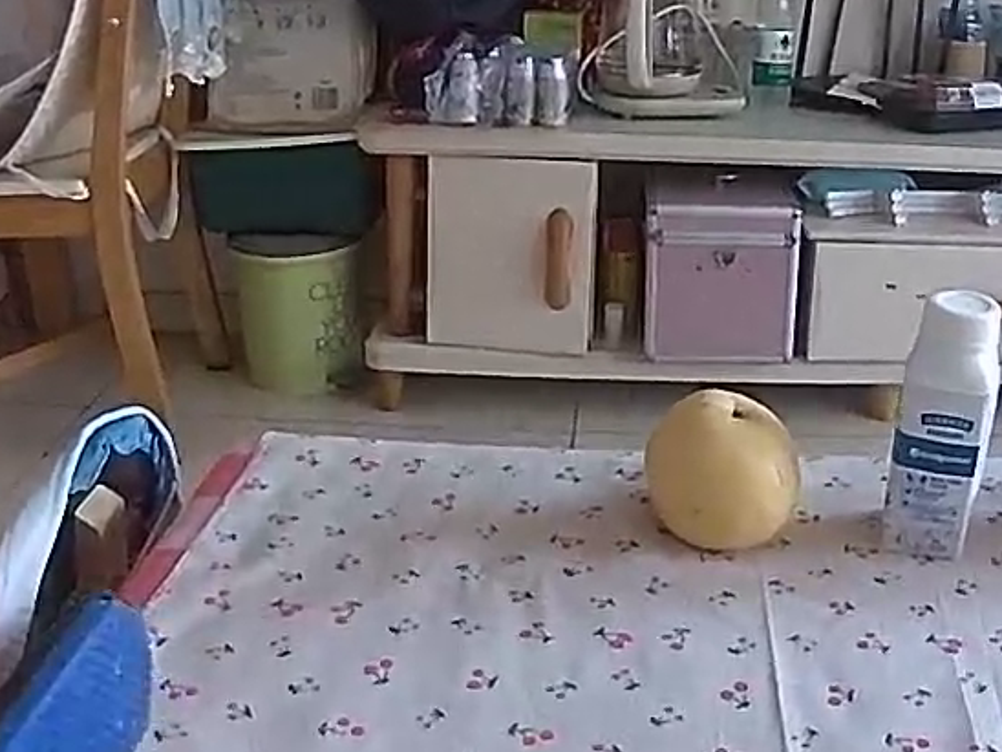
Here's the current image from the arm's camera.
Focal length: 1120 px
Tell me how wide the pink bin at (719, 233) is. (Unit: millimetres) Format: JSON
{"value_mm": 212}
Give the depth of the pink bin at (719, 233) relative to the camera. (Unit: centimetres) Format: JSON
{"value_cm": 155.6}
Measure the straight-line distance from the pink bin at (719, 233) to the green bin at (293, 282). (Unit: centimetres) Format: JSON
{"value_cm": 65.2}
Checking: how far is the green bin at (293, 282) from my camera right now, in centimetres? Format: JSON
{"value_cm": 168.2}
